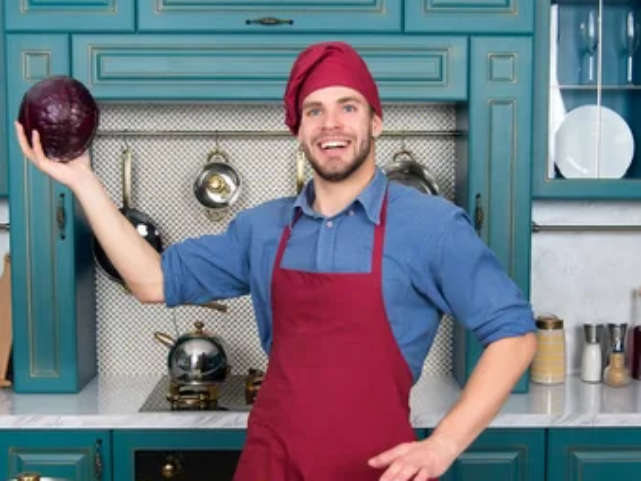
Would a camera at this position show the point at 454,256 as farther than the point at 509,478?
No

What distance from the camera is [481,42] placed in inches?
137

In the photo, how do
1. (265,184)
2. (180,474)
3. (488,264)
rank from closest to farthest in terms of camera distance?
(488,264) < (180,474) < (265,184)

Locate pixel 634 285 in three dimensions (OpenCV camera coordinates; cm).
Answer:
(119, 17, 404)

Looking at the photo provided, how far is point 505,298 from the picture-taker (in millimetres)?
2266

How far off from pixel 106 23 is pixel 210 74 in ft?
1.19

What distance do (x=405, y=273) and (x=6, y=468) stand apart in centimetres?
160

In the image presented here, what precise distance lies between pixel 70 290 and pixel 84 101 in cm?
152

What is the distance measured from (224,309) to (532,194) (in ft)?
3.67

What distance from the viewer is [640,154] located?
3.76m

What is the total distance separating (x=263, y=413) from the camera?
96.8 inches

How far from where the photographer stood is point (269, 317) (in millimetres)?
2580

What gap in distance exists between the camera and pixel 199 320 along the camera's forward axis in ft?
12.4

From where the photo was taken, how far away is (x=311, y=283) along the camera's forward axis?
2.42 metres

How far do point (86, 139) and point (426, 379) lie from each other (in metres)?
2.06

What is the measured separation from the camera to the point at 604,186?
3.68 meters

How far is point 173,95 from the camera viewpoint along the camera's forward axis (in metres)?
3.46

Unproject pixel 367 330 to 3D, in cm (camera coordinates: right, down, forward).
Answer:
(11, 20, 240)

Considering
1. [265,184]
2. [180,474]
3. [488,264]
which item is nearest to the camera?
[488,264]

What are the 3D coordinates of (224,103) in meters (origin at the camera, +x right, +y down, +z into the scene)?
(-0.33, -0.47, 3.72)

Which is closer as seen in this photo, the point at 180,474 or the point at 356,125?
the point at 356,125

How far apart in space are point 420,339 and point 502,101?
50.7 inches
